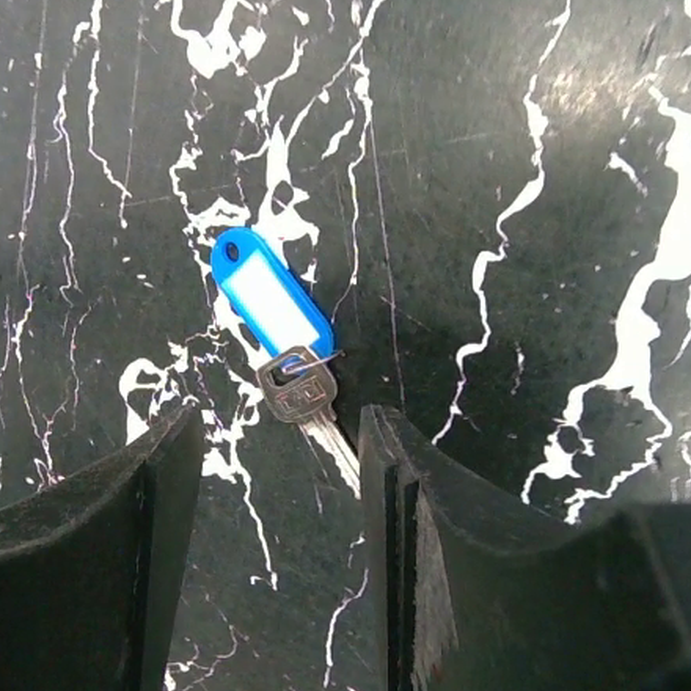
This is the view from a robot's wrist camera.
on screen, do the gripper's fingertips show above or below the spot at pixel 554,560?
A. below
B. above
B. above
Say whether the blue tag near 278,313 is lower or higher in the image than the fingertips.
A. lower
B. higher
B. higher
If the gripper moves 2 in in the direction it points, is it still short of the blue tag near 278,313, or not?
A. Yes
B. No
B. No
